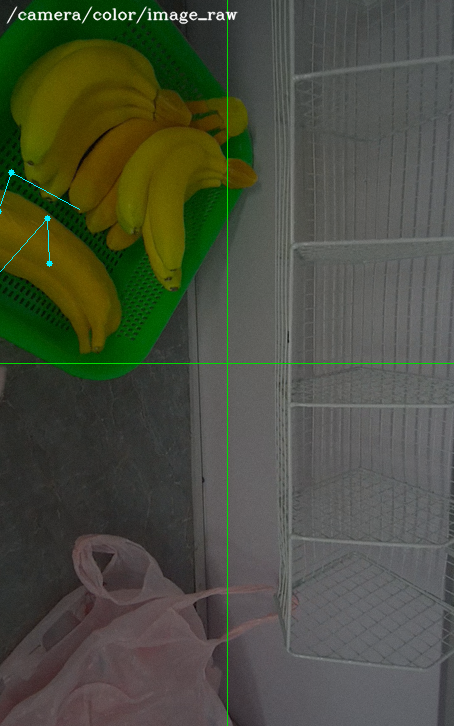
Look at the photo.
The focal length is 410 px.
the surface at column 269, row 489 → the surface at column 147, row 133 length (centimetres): 48.1
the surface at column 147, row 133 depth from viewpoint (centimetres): 47.4
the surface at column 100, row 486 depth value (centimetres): 56.1
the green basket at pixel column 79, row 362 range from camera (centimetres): 42.7
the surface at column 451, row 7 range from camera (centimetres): 37.2
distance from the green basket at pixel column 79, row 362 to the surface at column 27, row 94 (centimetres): 26.3
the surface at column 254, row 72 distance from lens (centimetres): 52.6
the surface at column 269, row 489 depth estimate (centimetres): 59.4
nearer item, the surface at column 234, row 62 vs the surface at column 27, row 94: surface at column 27, row 94
